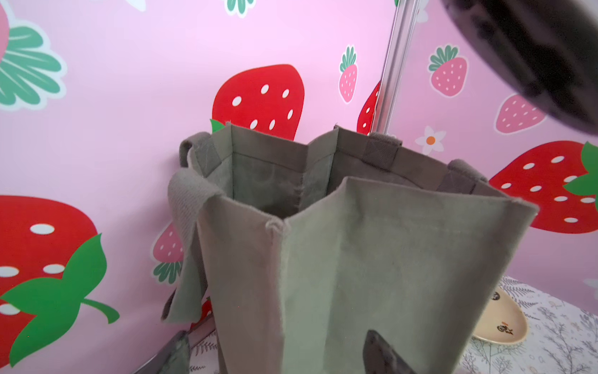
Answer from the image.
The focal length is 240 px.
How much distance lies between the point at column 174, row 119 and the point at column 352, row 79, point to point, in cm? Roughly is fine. 37
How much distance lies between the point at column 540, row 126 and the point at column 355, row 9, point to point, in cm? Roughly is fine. 40
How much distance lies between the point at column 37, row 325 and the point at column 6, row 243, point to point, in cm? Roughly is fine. 9
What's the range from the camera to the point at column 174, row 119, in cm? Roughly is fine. 25
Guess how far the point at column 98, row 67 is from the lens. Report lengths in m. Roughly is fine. 0.19
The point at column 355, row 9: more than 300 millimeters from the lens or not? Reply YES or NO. YES
